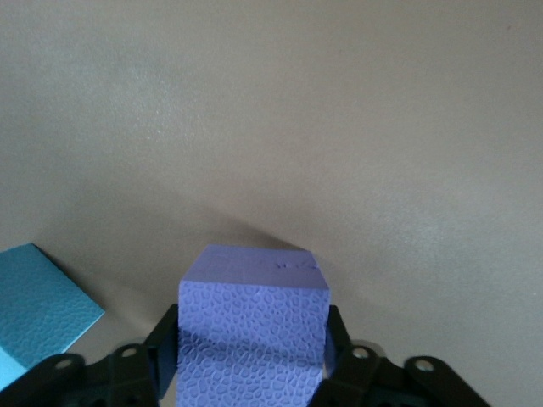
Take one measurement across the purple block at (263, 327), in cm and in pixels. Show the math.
Actual size: about 5.8 cm
Edges: (179, 325), (325, 329)
Size in pixels = sqrt((325 - 179)^2 + (329 - 325)^2) = 146 px
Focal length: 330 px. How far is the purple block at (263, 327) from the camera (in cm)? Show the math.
Depth = focal length * actual size / size in pixels = 330 * 5.8 / 146 = 13.1 cm
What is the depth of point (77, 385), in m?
0.103
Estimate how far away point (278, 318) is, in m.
0.131
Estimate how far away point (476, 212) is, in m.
0.189
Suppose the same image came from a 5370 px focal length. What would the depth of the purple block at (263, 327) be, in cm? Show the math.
Depth = focal length * actual size / size in pixels = 5370 * 5.8 / 146 = 213.3 cm
